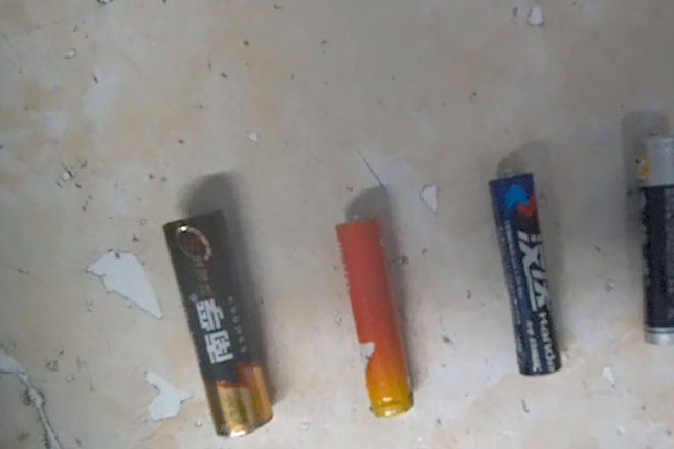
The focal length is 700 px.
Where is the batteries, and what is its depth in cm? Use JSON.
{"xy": [530, 273], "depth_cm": 15.4}
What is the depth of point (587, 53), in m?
0.155
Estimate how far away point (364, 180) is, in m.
0.165
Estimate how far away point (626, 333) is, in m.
0.162
